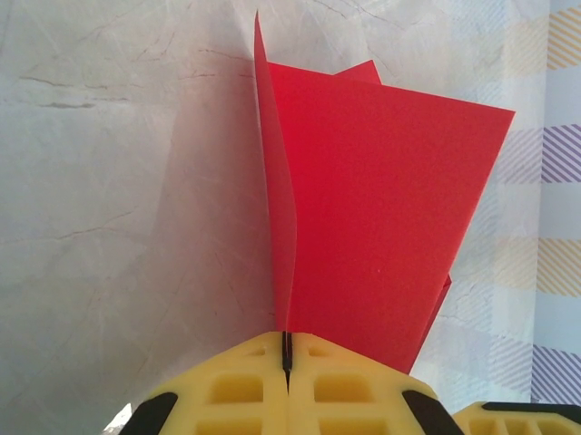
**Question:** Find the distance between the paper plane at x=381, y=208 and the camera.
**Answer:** Approximately 12.8 centimetres.

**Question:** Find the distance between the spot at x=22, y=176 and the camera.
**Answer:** Approximately 7.0 centimetres.

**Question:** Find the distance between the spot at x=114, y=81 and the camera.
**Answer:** Approximately 8.1 centimetres.

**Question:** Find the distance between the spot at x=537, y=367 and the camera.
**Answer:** Approximately 52.9 centimetres.

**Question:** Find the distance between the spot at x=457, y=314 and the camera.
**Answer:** Approximately 26.7 centimetres.

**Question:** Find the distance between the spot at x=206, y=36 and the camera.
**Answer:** Approximately 9.8 centimetres.

